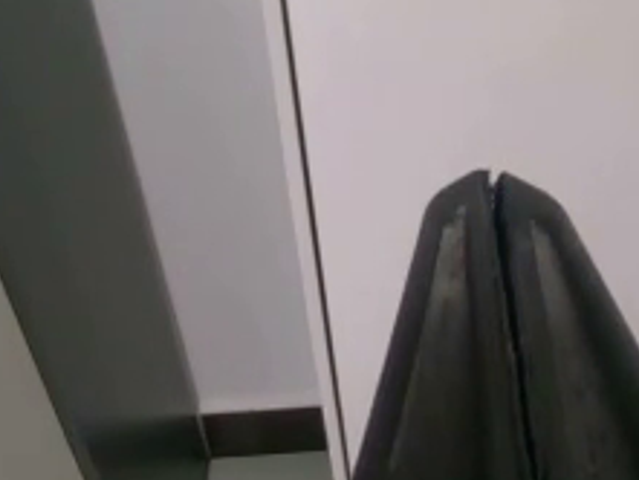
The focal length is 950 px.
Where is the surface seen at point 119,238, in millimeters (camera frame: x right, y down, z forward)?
(-185, -1, 927)

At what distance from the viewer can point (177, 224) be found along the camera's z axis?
1042mm

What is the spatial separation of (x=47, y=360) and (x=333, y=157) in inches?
10.99

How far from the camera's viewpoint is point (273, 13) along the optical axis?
545 mm

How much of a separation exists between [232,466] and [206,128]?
491 mm

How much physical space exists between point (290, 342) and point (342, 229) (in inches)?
20.23

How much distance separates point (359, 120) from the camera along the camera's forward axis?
59.5cm

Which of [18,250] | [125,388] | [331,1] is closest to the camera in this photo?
[331,1]

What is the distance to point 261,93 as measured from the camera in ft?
3.062

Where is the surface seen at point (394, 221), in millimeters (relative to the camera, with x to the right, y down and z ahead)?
(50, -12, 643)

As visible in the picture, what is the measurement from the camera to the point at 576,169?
2.019ft

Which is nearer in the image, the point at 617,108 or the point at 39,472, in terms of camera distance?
the point at 617,108

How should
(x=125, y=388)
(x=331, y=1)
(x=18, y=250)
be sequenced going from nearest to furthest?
(x=331, y=1), (x=18, y=250), (x=125, y=388)

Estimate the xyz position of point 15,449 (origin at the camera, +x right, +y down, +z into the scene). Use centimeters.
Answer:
(-24.0, 16.7, 79.3)

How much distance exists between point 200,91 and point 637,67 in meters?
0.483

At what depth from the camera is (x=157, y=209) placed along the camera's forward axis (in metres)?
1.031

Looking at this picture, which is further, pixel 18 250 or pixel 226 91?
pixel 226 91

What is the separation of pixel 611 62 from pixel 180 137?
1.685 feet

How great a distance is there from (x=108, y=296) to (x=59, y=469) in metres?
0.159

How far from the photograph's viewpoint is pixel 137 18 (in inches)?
35.30

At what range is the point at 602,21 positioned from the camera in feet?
1.801

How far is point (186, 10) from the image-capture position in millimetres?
889

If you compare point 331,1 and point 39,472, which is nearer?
point 331,1
